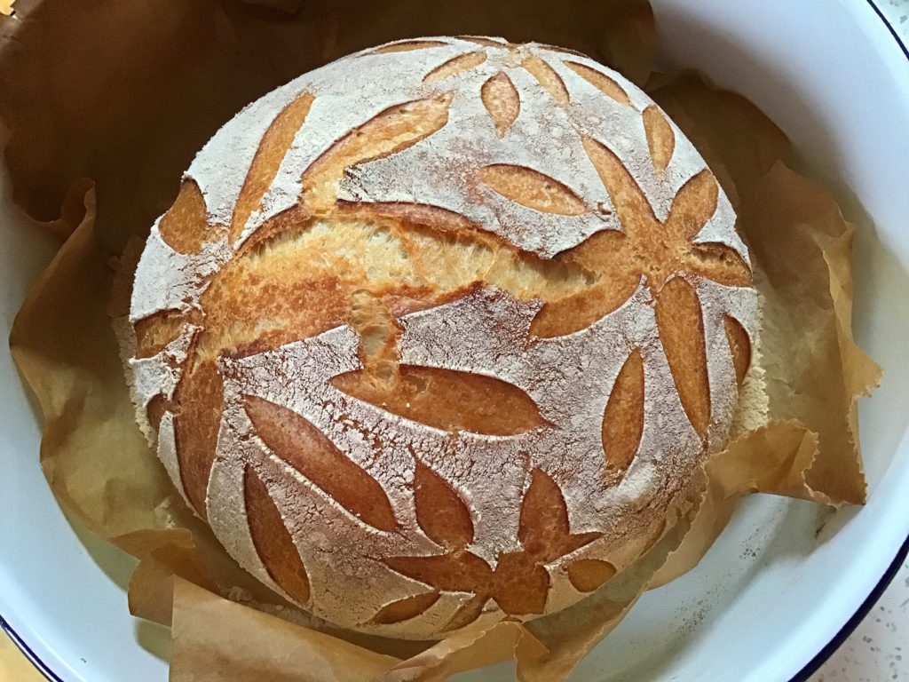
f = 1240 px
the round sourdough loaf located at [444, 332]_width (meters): 0.220
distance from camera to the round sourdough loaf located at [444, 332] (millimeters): 424
